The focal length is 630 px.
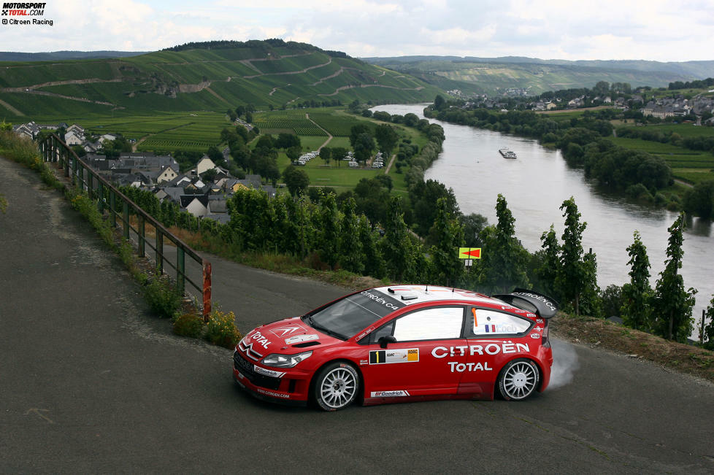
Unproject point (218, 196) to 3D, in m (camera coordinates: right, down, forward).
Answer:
(-17.43, -5.15, 79.81)

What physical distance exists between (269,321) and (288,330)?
334cm

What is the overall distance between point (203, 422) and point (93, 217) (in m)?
9.62

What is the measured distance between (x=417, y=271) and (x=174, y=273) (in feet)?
35.0

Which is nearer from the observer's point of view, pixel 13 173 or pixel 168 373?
pixel 168 373

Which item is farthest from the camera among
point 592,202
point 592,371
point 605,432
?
point 592,202

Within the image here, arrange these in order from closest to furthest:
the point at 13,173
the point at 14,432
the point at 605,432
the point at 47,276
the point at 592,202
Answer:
the point at 14,432
the point at 605,432
the point at 47,276
the point at 13,173
the point at 592,202

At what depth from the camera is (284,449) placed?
5.98 m

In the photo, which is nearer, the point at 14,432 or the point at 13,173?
the point at 14,432

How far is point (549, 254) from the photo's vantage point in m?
20.0

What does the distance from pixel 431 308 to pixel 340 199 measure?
6928cm

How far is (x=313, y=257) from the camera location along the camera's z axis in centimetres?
1936

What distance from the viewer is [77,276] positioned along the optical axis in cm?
1152

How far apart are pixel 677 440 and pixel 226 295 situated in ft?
27.4

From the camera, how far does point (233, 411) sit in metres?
6.80

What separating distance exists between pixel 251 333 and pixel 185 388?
0.99m

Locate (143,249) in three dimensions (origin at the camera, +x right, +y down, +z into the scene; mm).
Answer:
(-4307, 250, 12773)

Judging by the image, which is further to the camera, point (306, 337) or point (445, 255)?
point (445, 255)

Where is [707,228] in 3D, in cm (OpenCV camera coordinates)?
(3665, -99, 6631)

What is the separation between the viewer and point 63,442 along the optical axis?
19.2 ft

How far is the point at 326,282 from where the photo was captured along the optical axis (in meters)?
15.2

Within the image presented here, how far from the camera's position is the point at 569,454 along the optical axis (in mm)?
6379

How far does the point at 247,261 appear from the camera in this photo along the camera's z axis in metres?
17.9
